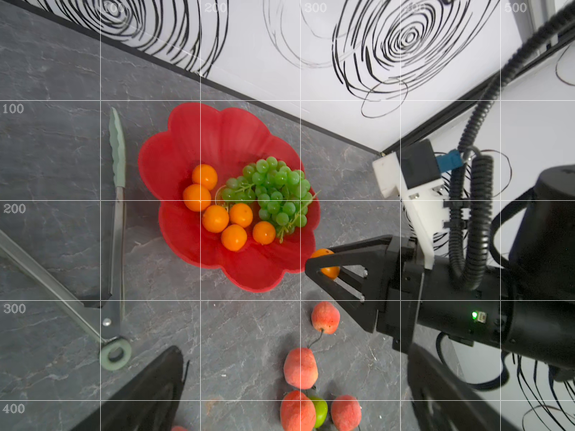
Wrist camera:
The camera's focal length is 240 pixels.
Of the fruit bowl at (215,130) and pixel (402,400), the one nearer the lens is the fruit bowl at (215,130).
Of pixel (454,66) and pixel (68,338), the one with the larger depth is pixel (454,66).
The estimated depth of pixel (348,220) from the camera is 53 cm.
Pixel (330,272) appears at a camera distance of 24 cm.
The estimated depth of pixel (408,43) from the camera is 49 cm.
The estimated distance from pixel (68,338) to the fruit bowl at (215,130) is 27 cm.
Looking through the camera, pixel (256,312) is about 32 cm away.
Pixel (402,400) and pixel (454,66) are 68 cm apart.
